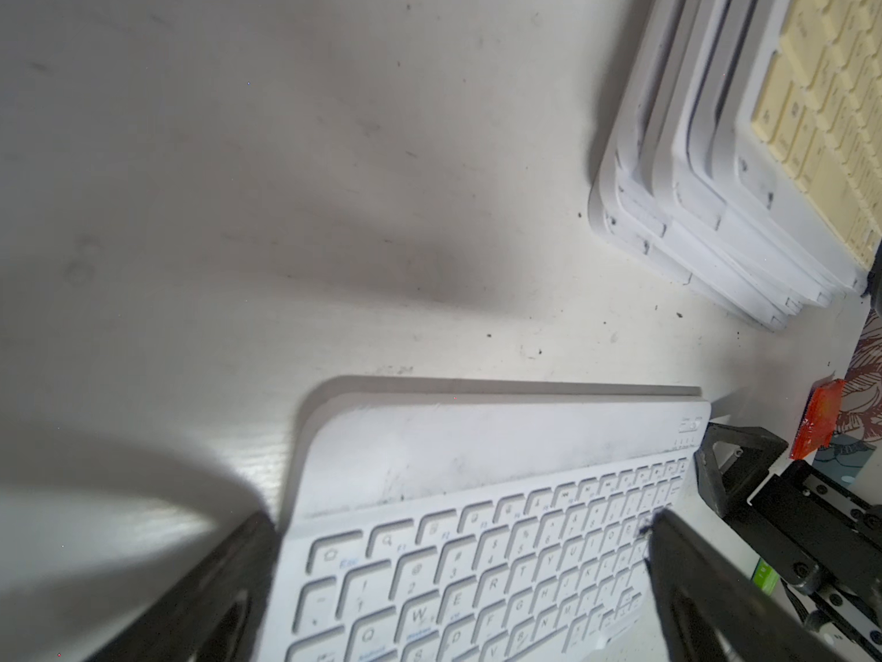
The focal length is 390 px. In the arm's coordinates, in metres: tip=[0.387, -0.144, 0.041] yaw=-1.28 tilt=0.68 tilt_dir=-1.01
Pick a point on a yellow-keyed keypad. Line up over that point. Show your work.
Yellow-keyed keypad: pixel (845, 105)
Where the gripper would land: (408, 471)
Gap right in the image ≈ 0.162 m
Gap up in the image ≈ 0.100 m
Image right, in the arm's axes = (cos(yaw), sin(yaw)) = (cos(-1.28), sin(-1.28)) = (0.287, -0.958)
Image up, in the arm's axes = (-sin(yaw), cos(yaw)) = (0.958, 0.287)
Move = gap right × image right + gap up × image up = 0.162 × (0.287, -0.958) + 0.100 × (0.958, 0.287) = (0.142, -0.126) m
Target = tip + move = (0.387, -0.144) + (0.142, -0.126) = (0.529, -0.270) m
Length of the move = √(0.142² + (-0.126)²) = 0.190 m
Lined up to begin with (within 0.02 m)? 0.190 ≥ 0.02, so no
